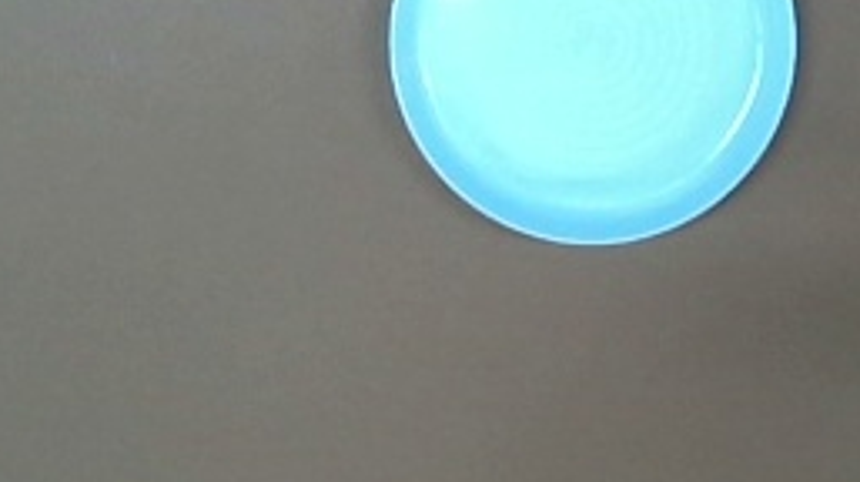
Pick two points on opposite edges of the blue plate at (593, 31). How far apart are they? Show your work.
Real size ≈ 18.4 cm
Edge pixels: (393, 41), (794, 41)
Size in pixels = 794 − 393 = 401 px
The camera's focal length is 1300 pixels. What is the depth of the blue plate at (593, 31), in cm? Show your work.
Depth = focal length × real size ÷ size in pixels = 1300 × 18.4 ÷ 401 = 59.7 cm
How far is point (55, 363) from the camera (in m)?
0.621
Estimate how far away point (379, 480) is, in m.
0.626
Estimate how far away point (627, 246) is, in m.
0.618
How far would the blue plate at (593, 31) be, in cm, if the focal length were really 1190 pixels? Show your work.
Depth = focal length × real size ÷ size in pixels = 1190 × 18.4 ÷ 401 = 54.6 cm
